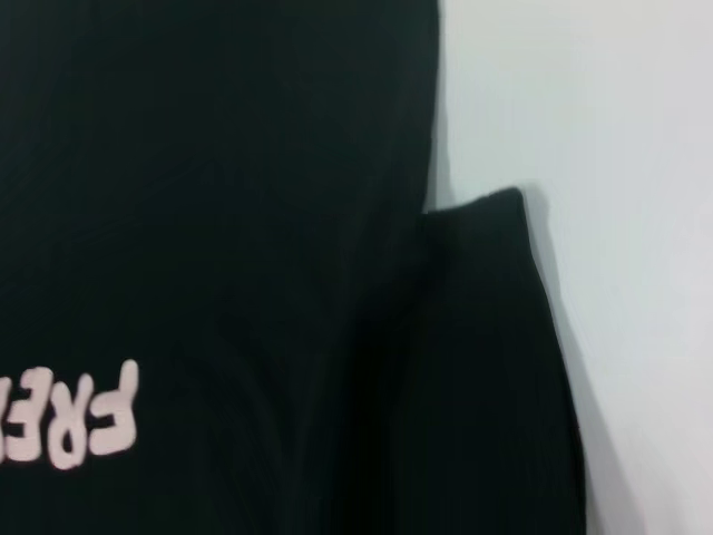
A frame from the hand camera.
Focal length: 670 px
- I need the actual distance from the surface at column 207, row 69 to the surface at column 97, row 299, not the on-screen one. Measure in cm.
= 15
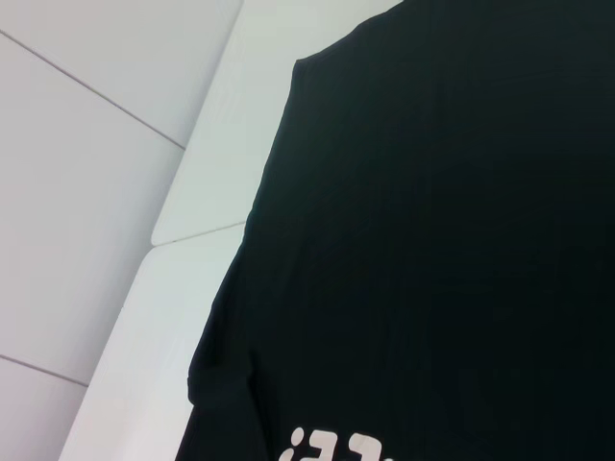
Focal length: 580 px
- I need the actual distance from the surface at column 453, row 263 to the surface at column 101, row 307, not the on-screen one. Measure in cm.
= 62
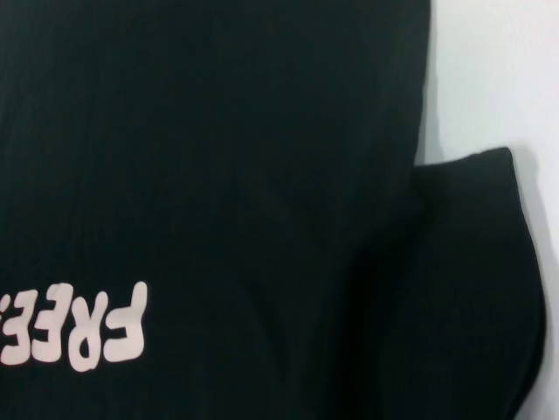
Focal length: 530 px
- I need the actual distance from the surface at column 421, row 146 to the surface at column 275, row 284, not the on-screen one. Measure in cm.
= 10
